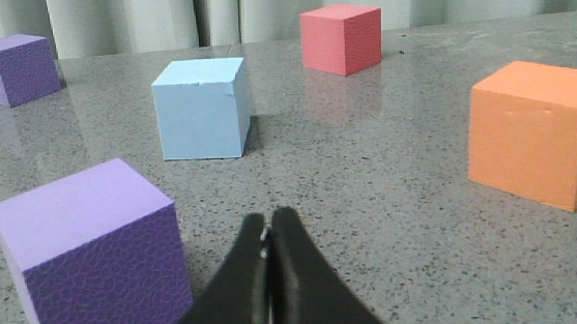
Which way would a fan aimed from the red textured cube at pixel [342, 34] at the purple cube at pixel [90, 241] push the air, right or left as seen by the camera?
Left
Should I tell a person facing the camera to turn to their right from the orange cube at pixel [535, 112] to find the purple cube at pixel [90, 241]?
Yes
Is nudging the orange cube at pixel [535, 112] to the left in the camera frame the way to close the gap between it and the gripper?
Yes
If this were one lens of a stereo pair, which would show the larger disparity between left and right images: the red textured cube at pixel [342, 34] or the purple cube at pixel [90, 241]?
The purple cube
Reading the image line by line, starting at the top like a page of text, which of the red textured cube at pixel [342, 34] or the purple cube at pixel [90, 241] comes earlier?
The red textured cube
